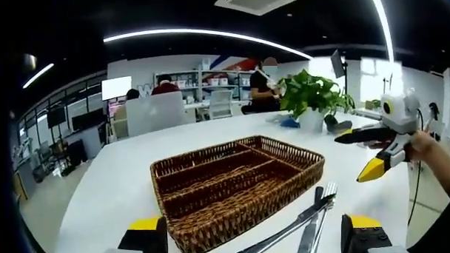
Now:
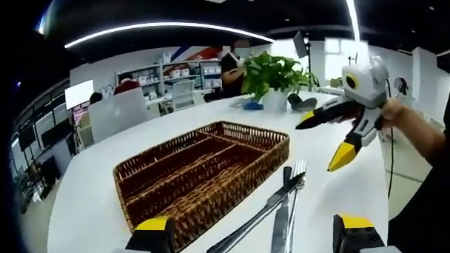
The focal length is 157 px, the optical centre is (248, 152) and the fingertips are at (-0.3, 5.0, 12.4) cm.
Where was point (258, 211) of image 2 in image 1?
[288, 224]
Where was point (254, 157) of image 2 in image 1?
[290, 175]
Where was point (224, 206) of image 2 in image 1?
[258, 215]
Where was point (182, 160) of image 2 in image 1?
[220, 168]
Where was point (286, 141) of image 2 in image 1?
[321, 162]
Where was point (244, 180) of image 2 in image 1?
[280, 194]
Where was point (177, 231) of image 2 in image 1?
[212, 232]
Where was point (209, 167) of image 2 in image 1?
[247, 178]
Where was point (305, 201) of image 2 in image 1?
[332, 221]
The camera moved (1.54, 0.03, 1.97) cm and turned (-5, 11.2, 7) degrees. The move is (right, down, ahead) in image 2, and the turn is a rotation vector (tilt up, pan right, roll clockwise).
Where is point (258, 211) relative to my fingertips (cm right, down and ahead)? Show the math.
In image 1: (288, 224)
Lens distortion: small
With the camera's turn undone = (288, 224) rotated by (5, -11.2, -7) degrees = (263, 203)
Shift in y = 203 − 211 = -8 px, too small to triangulate
Depth ≈ 22.5 cm
Right of the camera ≈ 1.5 cm
Down from the camera ≈ 8.9 cm
From the fingertips = (right, down, depth) − fingertips = (1.5, 8.9, 22.5) − (-0.3, 5.0, 12.4) = (1.8, 3.9, 10.1) cm
Between the fingers? no
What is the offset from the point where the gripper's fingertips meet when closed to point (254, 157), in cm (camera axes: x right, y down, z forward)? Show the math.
In image 1: (290, 175)
Lens distortion: small
With the camera's turn undone = (290, 175) rotated by (5, -11.2, -7) degrees = (260, 157)
Shift in x = 260 − 254 = 6 px, too small to triangulate
Depth ≈ 31.4 cm
Right of the camera = (x − centre x) × depth ÷ focal length = (254 − 248) × 31.4 ÷ 157 = 1.2 cm
Down from the camera = (y − centre y) × depth ÷ focal length = (157 − 152) × 31.4 ÷ 157 = 1.0 cm
From the fingertips = (right, down, depth) − fingertips = (1.2, 1.0, 31.4) − (-0.3, 5.0, 12.4) = (1.5, -4.0, 19.0) cm
Between the fingers? no
